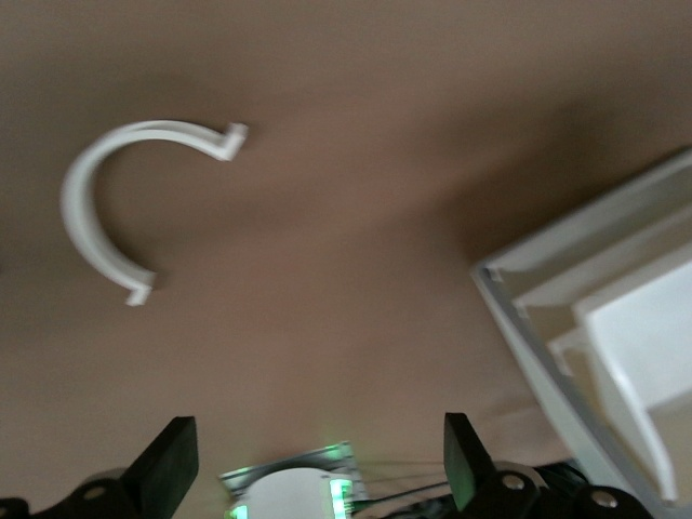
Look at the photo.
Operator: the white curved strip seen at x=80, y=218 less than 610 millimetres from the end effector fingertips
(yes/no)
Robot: Yes.
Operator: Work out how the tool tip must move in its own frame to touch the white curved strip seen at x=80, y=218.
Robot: Left 213 millimetres, up 84 millimetres and forward 188 millimetres.
